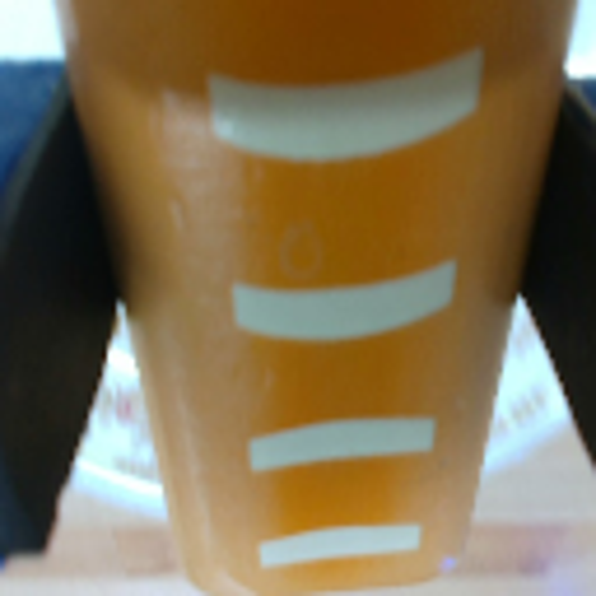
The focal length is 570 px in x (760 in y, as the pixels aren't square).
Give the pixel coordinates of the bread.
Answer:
[314,304]

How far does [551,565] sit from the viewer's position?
27.0 cm

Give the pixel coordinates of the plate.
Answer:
(533, 407)

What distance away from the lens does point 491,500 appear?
245mm
